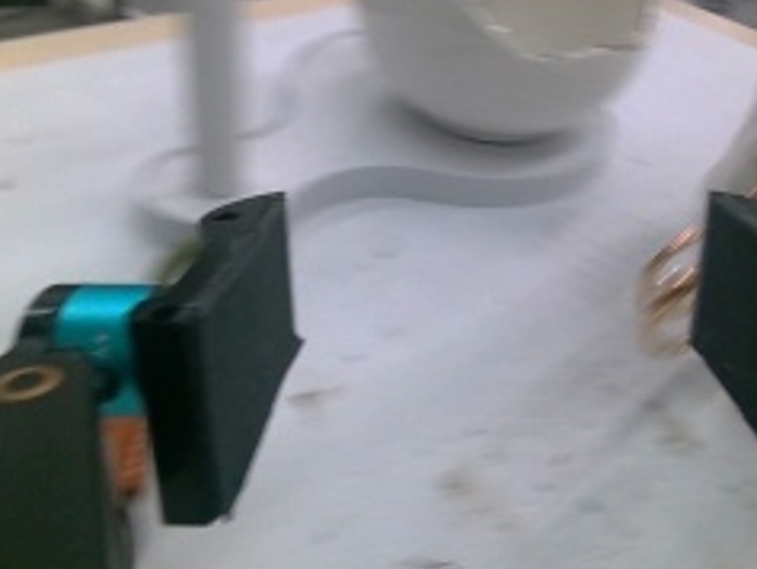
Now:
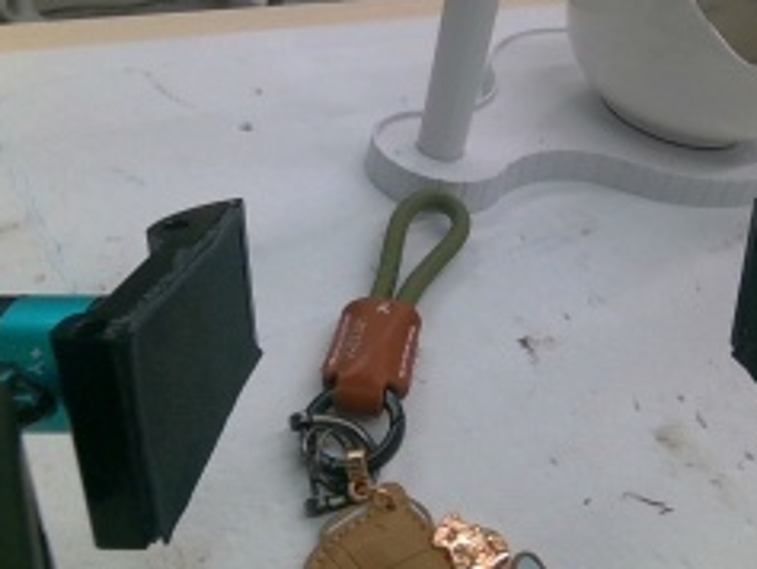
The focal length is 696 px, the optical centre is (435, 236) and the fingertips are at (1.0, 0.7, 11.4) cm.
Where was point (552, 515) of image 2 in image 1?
out of view
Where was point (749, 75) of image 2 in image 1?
[533, 65]
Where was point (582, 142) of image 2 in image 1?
[382, 154]
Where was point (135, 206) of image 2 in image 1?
out of view
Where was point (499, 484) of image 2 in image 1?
out of view
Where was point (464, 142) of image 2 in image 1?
[244, 173]
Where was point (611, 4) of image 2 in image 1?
[393, 2]
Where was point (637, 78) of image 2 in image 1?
[429, 79]
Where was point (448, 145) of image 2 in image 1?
[223, 179]
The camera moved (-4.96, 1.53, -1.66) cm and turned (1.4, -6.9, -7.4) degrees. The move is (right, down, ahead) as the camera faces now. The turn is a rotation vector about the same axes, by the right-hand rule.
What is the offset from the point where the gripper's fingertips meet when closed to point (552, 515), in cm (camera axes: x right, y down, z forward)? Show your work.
Match in image 1: out of view, so can't triangulate
Depth by eye ≈ 18.1 cm
Right of the camera = (x − centre x) × depth ÷ focal length = (552 − 435) × 18.1 ÷ 696 = 3.0 cm
Down from the camera = (y − centre y) × depth ÷ focal length = (515 − 236) × 18.1 ÷ 696 = 7.3 cm
Offset = (right, down, depth) − fingertips = (3.0, 7.3, 18.1) − (1.0, 0.7, 11.4) = (2.0, 6.6, 6.7) cm
Would closing now pinch that exact spot? no
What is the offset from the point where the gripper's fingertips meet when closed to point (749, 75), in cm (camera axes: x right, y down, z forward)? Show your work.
Match in image 1: (533, 65)
Lens distortion: small
Corrected for the turn = (533, 65) rotated by (-1.4, 6.9, 7.4) degrees = (640, 98)
Parallax in x = 640 − 749 = -109 px
Pixels from centre = 640 − 435 = 205 px
Depth = (focal length × move right − pixels from centre × move ahead) ÷ parallax = (696 × (-4.96) − 205 × (-1.66)) ÷ (-109) = (-3452.16 − (-340.3)) ÷ (-109) = -3111.86 ÷ (-109) = 28.5 cm
Right of the camera = (x − centre x) × depth ÷ focal length = (749 − 435) × 28.5 ÷ 696 = 12.9 cm
Down from the camera = (y − centre y) × depth ÷ focal length = (75 − 236) × 28.5 ÷ 696 = -6.6 cm
Offset = (right, down, depth) − fingertips = (12.9, -6.6, 28.5) − (1.0, 0.7, 11.4) = (11.9, -7.3, 17.1) cm
Would closing now pinch that exact spot? no
